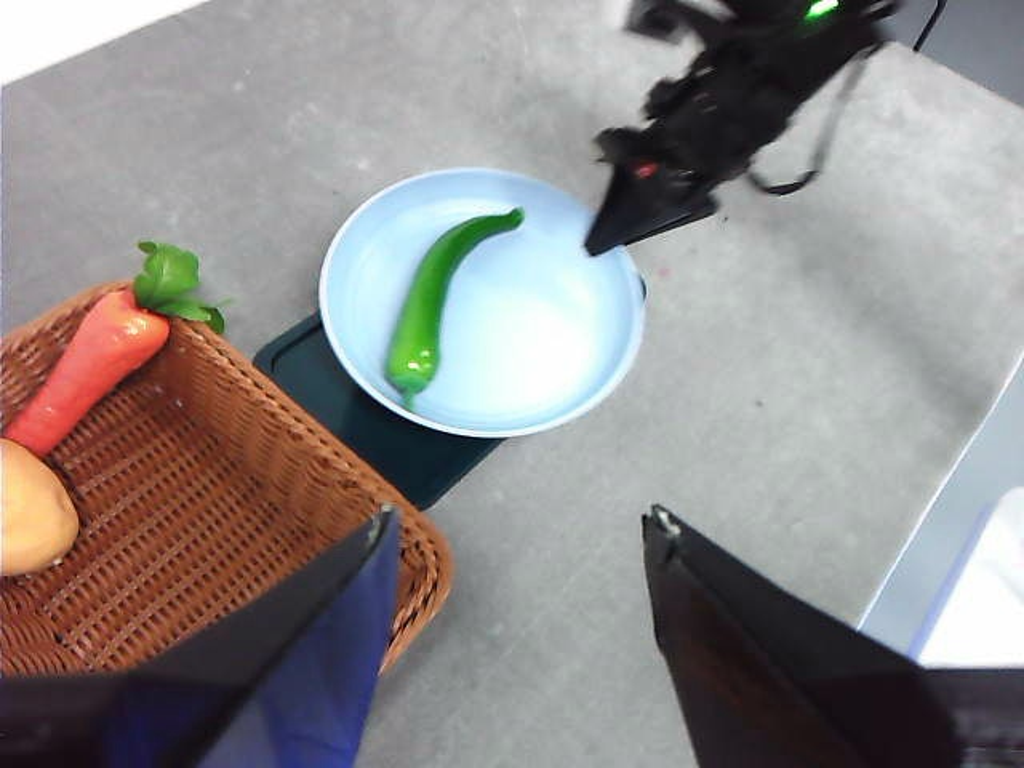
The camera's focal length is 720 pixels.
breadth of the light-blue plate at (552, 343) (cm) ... 22
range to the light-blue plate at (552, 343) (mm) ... 523
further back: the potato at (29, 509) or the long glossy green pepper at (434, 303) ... long glossy green pepper
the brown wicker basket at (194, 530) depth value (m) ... 0.42
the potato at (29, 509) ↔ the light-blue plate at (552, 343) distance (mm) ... 325
